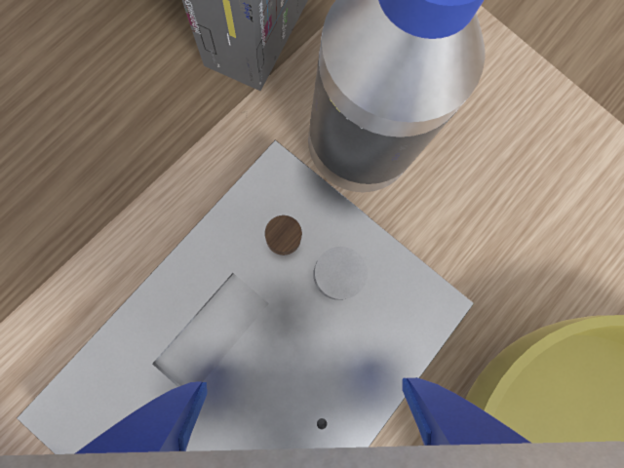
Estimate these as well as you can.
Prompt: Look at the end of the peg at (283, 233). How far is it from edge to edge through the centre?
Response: 1.7 cm

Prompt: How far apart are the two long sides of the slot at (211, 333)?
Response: 2.2 cm

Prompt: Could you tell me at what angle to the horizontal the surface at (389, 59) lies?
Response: 57 deg

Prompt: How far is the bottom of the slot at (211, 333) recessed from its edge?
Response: 0.4 cm

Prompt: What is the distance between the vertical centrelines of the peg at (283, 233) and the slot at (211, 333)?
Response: 5.4 cm

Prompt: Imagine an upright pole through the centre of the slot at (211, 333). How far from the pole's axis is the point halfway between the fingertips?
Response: 4.4 cm

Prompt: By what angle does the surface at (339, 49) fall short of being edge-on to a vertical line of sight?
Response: 33 deg

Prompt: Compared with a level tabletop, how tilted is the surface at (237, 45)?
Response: 90 deg

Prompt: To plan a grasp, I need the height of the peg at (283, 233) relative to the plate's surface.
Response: 1.2 cm

